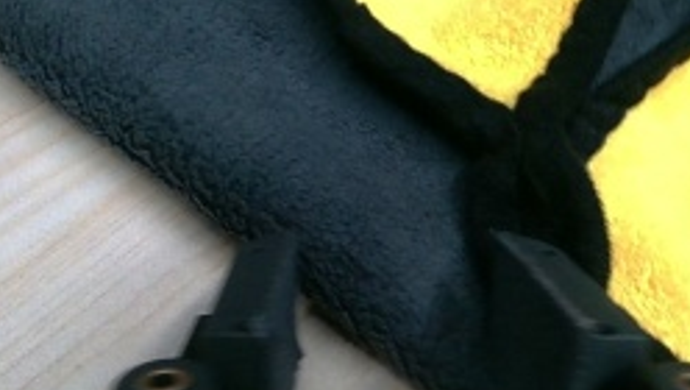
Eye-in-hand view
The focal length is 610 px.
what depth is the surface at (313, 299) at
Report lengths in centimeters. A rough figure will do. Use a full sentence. The camera is separated from the surface at (313, 299) by 10 centimeters.
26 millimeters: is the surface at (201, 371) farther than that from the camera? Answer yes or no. Yes
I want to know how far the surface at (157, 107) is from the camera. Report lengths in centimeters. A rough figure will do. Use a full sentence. Relative to the camera, the surface at (157, 107) sits at a depth of 11 centimeters.
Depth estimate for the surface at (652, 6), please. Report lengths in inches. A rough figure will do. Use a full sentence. In camera coordinates, the surface at (652, 6) has a depth of 7 inches.
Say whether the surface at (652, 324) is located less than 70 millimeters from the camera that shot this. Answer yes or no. No
